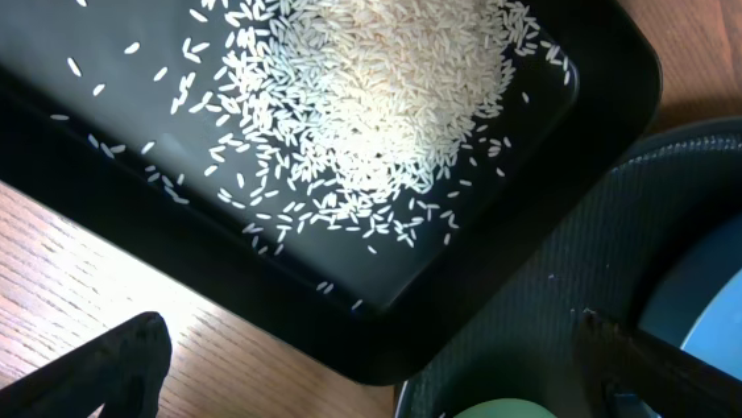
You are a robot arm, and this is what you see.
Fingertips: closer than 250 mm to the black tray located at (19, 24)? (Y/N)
Y
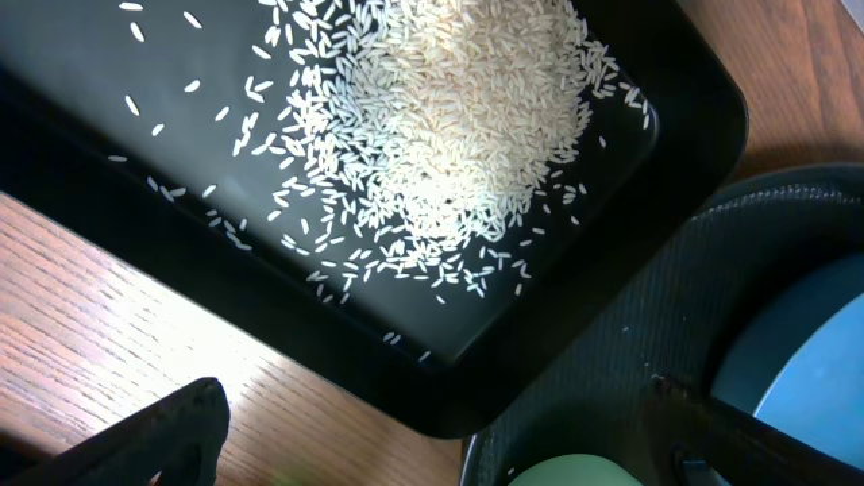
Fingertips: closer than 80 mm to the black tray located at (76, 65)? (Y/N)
N
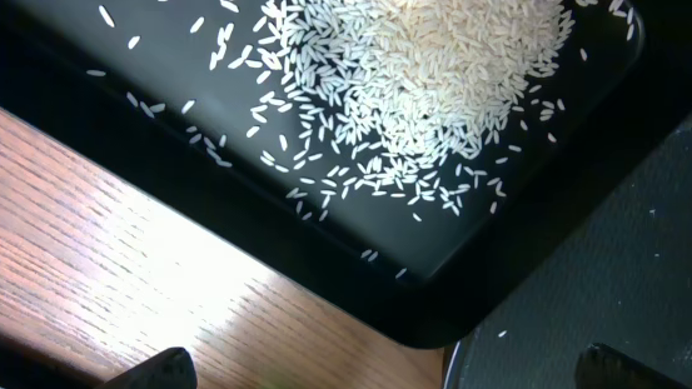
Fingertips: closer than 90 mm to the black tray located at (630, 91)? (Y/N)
N
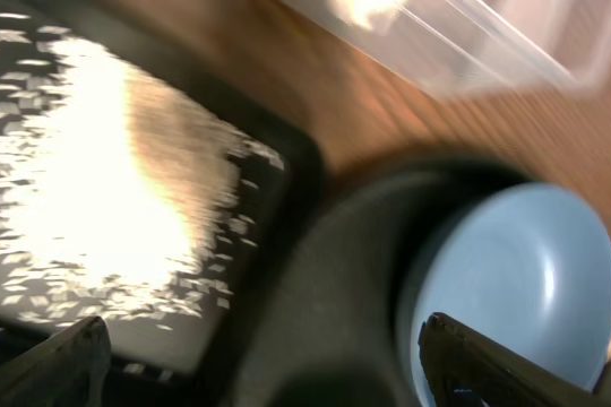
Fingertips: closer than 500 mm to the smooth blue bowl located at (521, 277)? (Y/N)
Y
